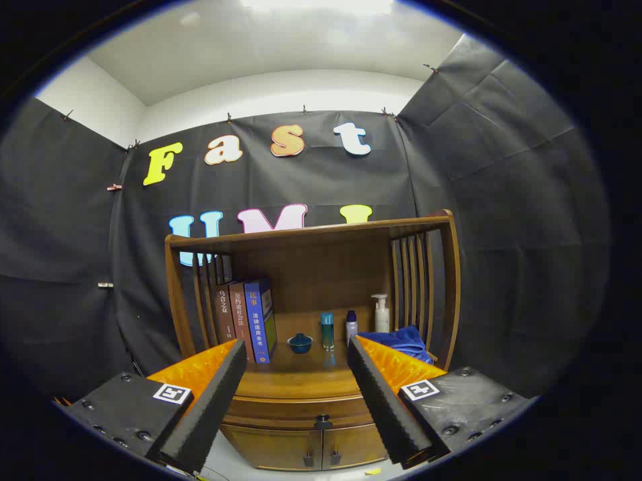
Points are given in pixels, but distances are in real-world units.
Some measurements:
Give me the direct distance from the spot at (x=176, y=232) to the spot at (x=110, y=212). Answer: 54.7 cm
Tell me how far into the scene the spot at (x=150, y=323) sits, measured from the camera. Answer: 85.3 cm
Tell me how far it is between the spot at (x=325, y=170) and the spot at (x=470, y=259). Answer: 88.9 cm
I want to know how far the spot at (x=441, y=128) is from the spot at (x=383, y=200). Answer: 66.2 cm
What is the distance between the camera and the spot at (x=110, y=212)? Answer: 83.1 cm
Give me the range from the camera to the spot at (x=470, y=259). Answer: 89.8 cm
